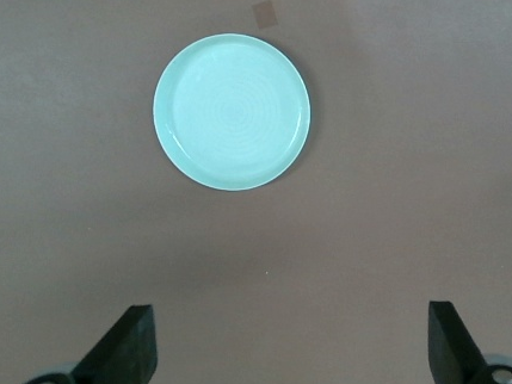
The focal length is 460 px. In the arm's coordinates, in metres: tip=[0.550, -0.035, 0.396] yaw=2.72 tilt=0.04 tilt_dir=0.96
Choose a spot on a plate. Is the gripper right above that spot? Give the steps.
Plate: pixel (230, 103)
Going straight down, the gripper lands at: (317, 148)
Gap right in the picture: about -0.102 m
Gap up in the picture: about 0.057 m
Picture right, in the arm's axes = (cos(yaw), sin(yaw)) = (cos(2.72), sin(2.72)) = (-0.912, 0.409)
Picture up, in the arm's axes = (-sin(yaw), cos(yaw)) = (-0.409, -0.912)
Move = gap right * picture right + gap up * picture up = -0.102 * (-0.912, 0.409) + 0.057 * (-0.409, -0.912) = (0.070, -0.094) m
Target = tip + move = (0.550, -0.035) + (0.070, -0.094) = (0.620, -0.129) m
Distance to move = sqrt(0.070^2 + (-0.094)^2) = 0.117 m
Lined up (within 0.02 m)? 0.117 >= 0.02, so no
